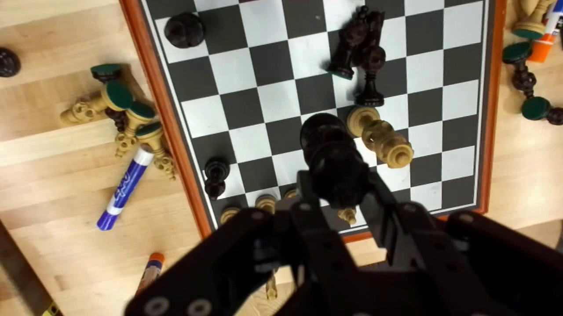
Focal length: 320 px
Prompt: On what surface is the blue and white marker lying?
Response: The blue and white marker is lying on a light wooden surface.

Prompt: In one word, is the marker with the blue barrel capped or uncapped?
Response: Capped

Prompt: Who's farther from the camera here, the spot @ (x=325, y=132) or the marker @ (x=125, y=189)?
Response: marker

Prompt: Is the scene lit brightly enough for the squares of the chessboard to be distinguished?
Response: Yes, the scene is bright enough for the light and dark squares to be distinguished clearly.

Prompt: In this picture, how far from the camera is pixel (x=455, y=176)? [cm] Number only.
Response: 39.8

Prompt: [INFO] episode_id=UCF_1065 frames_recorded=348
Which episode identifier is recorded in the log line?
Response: The recorded episode identifier is UCF_1065.

